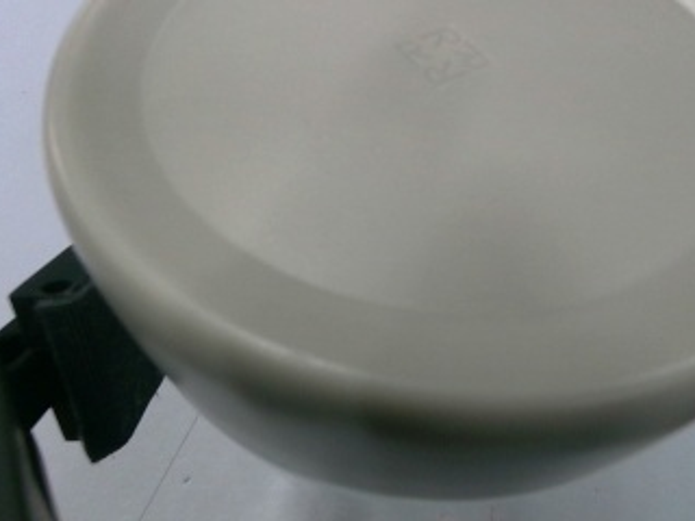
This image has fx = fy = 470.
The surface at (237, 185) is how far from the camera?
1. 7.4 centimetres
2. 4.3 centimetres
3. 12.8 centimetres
1
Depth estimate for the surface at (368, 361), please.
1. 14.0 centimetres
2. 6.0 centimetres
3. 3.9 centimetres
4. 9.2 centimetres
2
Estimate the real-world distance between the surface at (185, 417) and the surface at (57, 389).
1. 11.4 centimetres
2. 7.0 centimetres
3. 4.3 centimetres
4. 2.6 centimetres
1
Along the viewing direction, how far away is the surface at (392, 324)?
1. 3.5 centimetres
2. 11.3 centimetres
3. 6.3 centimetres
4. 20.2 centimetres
3
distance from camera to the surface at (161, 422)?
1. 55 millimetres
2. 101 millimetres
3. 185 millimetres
3
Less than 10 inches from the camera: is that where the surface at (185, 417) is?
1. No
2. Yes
2
